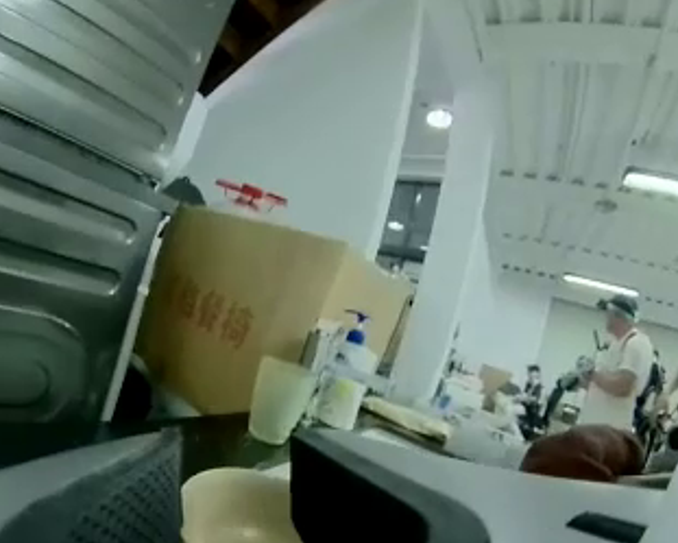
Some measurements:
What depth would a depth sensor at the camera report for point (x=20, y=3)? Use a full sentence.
The distance from the camera to point (x=20, y=3) is 9.4 inches.
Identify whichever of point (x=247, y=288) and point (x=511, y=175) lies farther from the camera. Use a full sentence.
Comparing point (x=511, y=175) and point (x=247, y=288), the more distant object is point (x=511, y=175).
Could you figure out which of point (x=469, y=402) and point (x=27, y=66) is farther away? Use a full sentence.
For point (x=469, y=402) versus point (x=27, y=66), the deeper object is point (x=469, y=402).
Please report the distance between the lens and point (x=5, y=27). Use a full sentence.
The distance from the camera to point (x=5, y=27) is 9.1 inches.
